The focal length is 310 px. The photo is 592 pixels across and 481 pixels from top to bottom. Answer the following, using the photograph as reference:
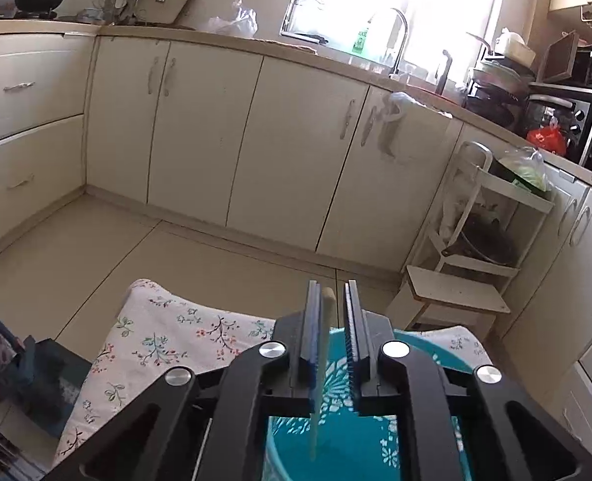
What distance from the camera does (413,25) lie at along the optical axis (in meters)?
1.204

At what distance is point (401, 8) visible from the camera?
1168mm

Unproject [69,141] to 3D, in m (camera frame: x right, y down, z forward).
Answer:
(-0.953, -0.371, 0.955)

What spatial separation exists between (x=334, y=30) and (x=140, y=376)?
1.597m

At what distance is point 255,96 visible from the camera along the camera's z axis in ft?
3.093

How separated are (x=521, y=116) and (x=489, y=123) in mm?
572

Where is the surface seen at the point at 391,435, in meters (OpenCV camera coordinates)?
(0.072, 0.162, 0.204)

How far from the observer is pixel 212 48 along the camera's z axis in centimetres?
86.8

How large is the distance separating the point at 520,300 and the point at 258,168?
108.7 cm

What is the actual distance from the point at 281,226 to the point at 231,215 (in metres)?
0.202

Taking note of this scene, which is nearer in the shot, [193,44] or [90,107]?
[193,44]

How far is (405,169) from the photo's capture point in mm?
1009

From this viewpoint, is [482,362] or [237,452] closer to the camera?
[237,452]

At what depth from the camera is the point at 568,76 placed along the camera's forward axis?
0.779 meters

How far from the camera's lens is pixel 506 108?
1.109 meters

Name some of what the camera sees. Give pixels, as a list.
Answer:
- blue basket (370, 475)

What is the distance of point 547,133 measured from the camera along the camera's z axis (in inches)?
33.72

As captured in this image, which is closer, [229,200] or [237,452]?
[237,452]
